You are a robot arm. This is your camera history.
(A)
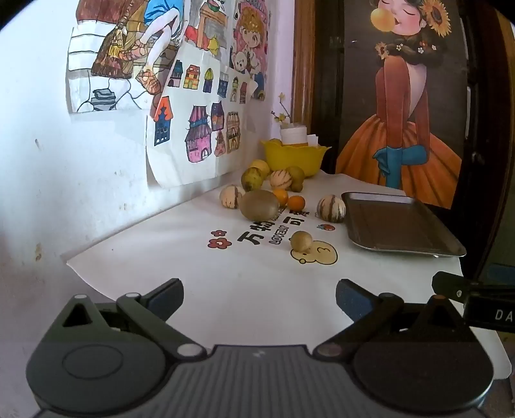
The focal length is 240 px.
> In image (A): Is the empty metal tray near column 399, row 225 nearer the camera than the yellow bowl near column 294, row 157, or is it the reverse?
The empty metal tray
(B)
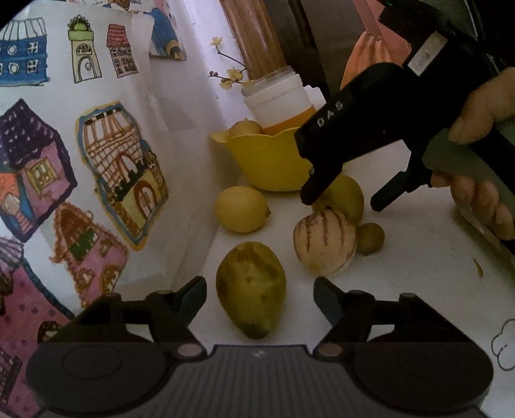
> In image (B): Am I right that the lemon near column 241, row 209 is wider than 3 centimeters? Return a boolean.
True
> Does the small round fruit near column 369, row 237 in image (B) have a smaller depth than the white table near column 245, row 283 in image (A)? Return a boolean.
True
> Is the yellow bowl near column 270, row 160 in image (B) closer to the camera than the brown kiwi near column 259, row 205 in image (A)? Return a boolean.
True
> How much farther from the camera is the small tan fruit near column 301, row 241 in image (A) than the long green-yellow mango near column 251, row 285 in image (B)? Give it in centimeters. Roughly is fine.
15 centimeters
